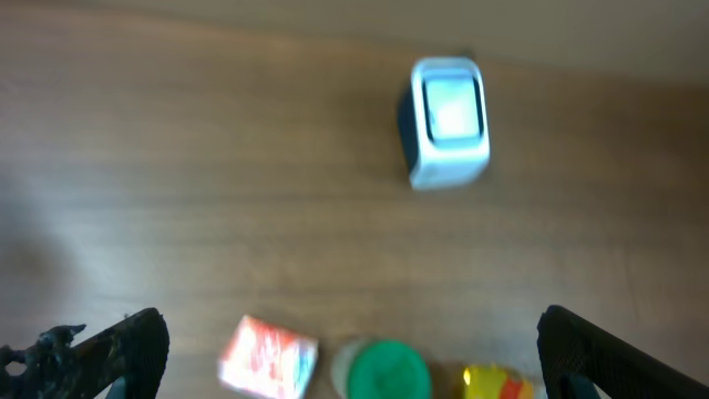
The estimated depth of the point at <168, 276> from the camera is 344 mm.
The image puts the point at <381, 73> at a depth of 478 mm.
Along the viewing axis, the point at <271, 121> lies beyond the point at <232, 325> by 80 mm.
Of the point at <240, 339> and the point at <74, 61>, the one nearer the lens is the point at <240, 339>.
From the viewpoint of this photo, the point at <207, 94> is 415 mm away.
